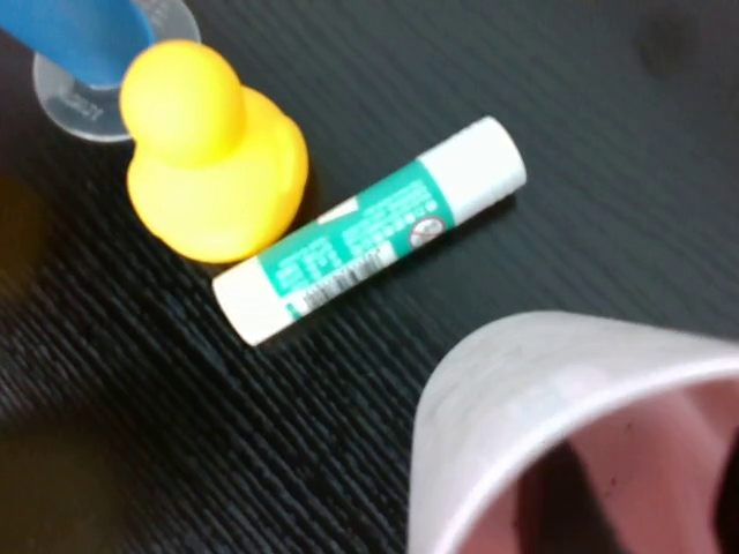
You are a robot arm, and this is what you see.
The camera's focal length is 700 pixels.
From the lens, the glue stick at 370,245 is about 0.19 meters away.
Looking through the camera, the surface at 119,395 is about 0.20 meters away.
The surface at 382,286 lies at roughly 0.20 meters from the camera.
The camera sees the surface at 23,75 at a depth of 0.23 meters.
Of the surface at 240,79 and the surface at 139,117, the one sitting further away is the surface at 240,79.
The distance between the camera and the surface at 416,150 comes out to 0.21 meters.
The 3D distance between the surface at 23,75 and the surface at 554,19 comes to 0.17 meters.
